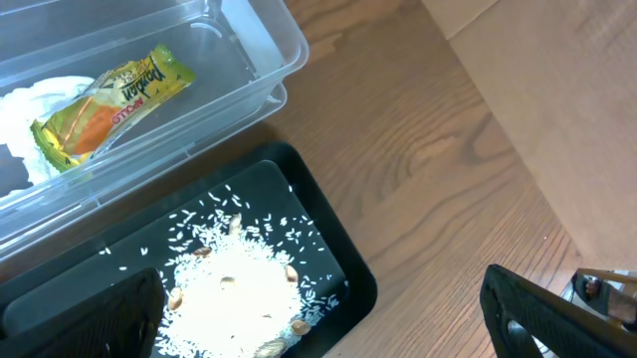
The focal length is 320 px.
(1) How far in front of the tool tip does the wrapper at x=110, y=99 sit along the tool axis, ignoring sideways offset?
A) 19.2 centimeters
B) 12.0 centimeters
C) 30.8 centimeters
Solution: A) 19.2 centimeters
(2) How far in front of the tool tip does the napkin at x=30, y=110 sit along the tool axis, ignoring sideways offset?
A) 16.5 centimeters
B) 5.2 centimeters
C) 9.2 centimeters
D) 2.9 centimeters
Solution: A) 16.5 centimeters
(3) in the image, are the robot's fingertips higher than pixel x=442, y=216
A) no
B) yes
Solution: A) no
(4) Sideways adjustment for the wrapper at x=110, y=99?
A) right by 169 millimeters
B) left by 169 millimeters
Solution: B) left by 169 millimeters
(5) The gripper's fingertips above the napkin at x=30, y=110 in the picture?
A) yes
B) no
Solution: B) no
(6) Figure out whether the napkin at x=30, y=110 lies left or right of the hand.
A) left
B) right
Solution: A) left
